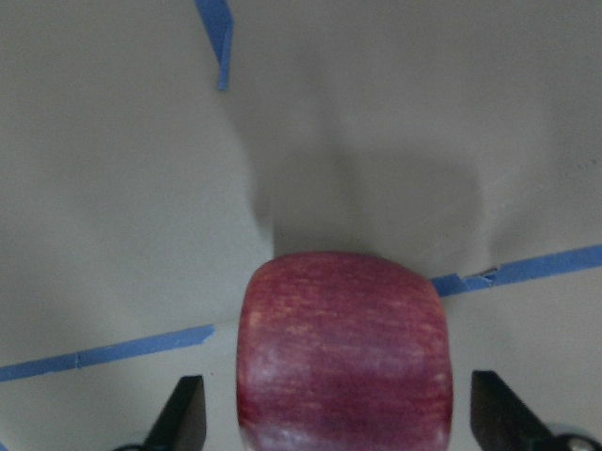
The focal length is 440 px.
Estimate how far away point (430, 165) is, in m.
0.153
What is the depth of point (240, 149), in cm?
15.9
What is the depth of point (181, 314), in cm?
19.9
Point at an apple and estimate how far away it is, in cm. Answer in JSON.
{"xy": [343, 368], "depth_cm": 12.4}
